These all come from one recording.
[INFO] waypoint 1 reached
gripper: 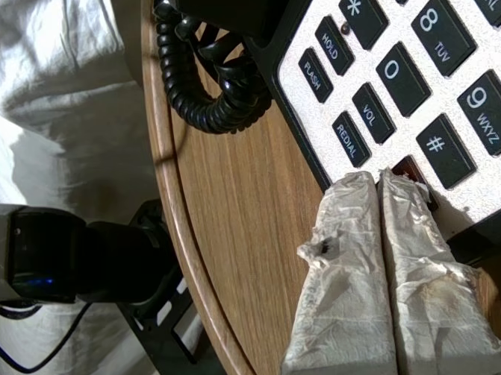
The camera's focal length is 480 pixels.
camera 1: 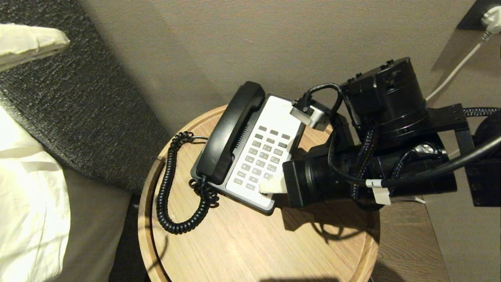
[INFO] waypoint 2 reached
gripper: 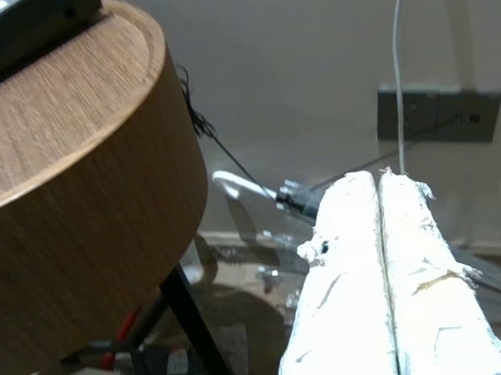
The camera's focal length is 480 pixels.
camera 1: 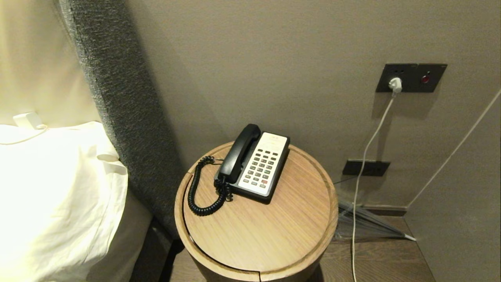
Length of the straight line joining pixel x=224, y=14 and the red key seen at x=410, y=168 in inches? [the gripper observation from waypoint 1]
~2.9 in
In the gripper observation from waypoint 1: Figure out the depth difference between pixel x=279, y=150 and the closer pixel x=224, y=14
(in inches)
~2.7 in
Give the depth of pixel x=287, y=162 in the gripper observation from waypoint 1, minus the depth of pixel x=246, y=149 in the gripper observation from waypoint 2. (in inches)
-24.0 in
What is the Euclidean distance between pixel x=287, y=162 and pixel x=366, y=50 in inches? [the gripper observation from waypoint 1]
~3.8 in
